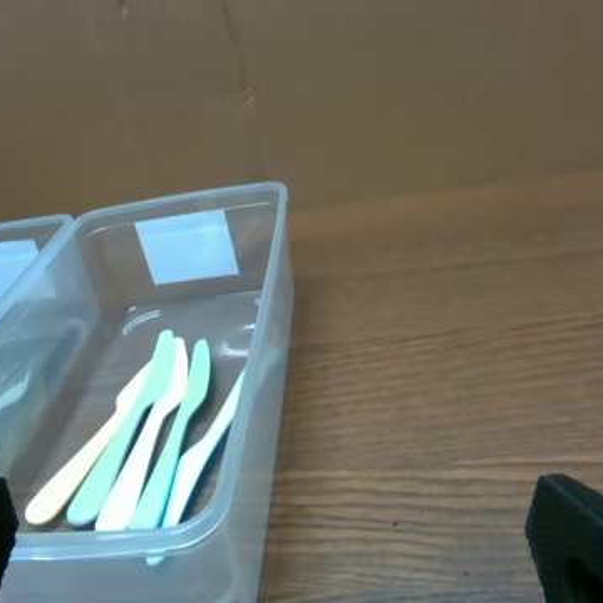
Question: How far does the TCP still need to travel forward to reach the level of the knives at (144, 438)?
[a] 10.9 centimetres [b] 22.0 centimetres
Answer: b

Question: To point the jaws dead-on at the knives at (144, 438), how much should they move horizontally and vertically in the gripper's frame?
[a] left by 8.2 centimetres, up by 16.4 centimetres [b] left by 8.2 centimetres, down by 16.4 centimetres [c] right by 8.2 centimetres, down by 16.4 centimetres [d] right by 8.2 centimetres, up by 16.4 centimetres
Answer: b

